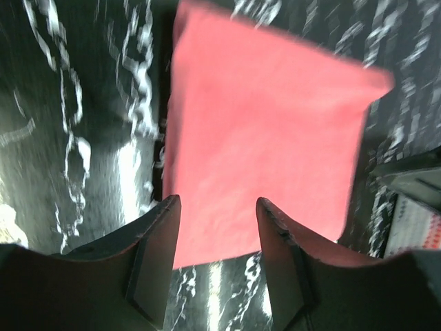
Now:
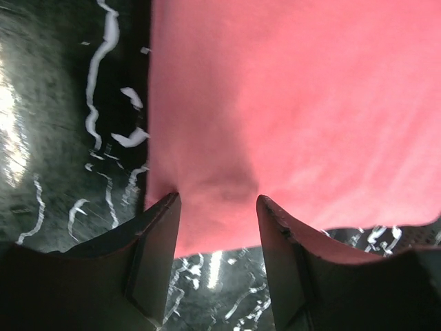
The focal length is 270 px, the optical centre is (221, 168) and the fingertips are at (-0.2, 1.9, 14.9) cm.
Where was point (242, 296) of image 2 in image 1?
[226, 301]
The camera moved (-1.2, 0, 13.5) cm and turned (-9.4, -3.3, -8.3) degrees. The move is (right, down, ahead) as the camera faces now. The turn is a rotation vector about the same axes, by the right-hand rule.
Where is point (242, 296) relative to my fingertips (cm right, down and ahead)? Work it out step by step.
Match in image 1: (226, 301)
Lens distortion: small
Corrected for the turn = (226, 301) rotated by (9.4, 3.3, 8.3) degrees = (226, 250)
Parallax in y = 250 − 296 = -46 px
Pixels from centre = 250 − 168 = 82 px
Depth = (focal length × move down − pixels from centre × move ahead) ÷ parallax = (270 × 0 − 82 × 13.5) ÷ (-46) = (0 − 1107) ÷ (-46) = -1107 ÷ (-46) = 24.1 cm
Right of the camera ≈ 1.9 cm
Down from the camera ≈ 11.6 cm
Offset = (right, down, depth) − fingertips = (1.9, 11.6, 24.1) − (-0.2, 1.9, 14.9) = (2.1, 9.7, 9.2) cm
Between the fingers? no
